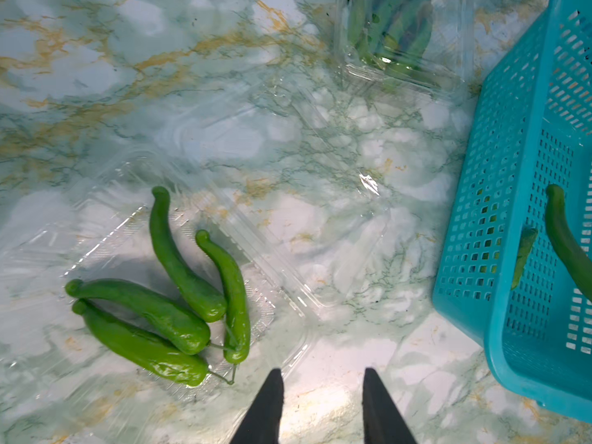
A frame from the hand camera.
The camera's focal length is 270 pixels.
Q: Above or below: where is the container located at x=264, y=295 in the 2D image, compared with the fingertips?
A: Above
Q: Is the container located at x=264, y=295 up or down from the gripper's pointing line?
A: Down
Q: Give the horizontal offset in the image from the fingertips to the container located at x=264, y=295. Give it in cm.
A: 4.6 cm left
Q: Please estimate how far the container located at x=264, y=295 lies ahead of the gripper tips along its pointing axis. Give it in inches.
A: Roughly 5.0 in
